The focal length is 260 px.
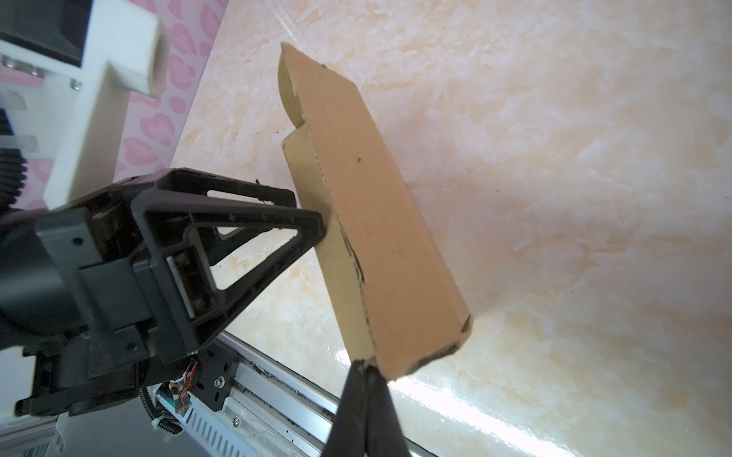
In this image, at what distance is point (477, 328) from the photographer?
239mm

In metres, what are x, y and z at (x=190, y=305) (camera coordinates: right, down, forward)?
(-0.074, 0.030, 0.109)

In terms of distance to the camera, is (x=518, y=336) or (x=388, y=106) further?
(x=388, y=106)

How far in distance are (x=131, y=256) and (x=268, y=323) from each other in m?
0.26

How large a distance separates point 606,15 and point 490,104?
0.12 meters

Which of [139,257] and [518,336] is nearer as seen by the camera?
[139,257]

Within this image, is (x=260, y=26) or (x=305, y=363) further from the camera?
(x=260, y=26)

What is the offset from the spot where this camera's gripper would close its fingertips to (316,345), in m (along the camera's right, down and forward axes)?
(-0.055, 0.078, 0.208)

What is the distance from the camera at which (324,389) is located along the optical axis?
287 millimetres

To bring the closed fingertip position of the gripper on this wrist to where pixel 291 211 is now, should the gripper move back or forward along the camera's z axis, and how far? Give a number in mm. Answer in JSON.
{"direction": "forward", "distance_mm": 40}

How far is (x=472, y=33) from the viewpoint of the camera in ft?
0.99

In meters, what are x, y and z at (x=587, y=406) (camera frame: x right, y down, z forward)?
(0.173, 0.128, 0.197)

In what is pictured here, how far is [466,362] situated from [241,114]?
0.49 metres

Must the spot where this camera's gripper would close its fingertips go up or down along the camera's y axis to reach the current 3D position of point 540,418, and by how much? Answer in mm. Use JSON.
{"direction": "down", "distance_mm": 93}

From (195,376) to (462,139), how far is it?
0.45m

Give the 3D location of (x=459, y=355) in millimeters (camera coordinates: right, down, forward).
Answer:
(90, 110, 240)

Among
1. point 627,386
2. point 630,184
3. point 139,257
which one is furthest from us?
point 630,184

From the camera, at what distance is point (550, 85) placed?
0.838ft

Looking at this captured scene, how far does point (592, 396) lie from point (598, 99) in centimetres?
24.0

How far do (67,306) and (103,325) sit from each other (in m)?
0.03

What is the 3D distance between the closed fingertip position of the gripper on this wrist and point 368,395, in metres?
0.02

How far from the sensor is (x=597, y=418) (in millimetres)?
194

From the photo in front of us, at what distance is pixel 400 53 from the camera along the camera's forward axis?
33.9cm

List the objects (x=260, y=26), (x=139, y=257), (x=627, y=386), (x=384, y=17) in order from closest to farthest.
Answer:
(x=139, y=257) < (x=627, y=386) < (x=384, y=17) < (x=260, y=26)

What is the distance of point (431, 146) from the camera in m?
0.29

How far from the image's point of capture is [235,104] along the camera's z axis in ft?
1.54

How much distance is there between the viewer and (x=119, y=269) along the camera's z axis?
9.7cm
